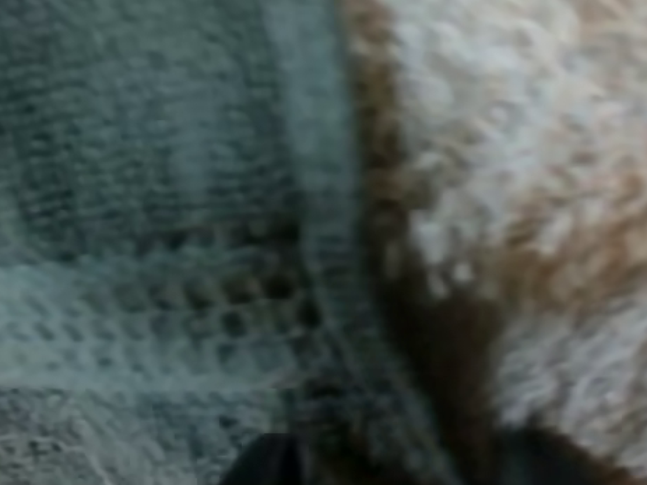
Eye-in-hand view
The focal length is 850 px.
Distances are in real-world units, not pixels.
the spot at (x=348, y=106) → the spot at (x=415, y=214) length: 1.7 centimeters.
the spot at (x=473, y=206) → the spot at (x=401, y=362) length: 3.1 centimeters.
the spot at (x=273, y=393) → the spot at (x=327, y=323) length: 1.9 centimeters.
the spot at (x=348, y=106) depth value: 11.3 centimeters.
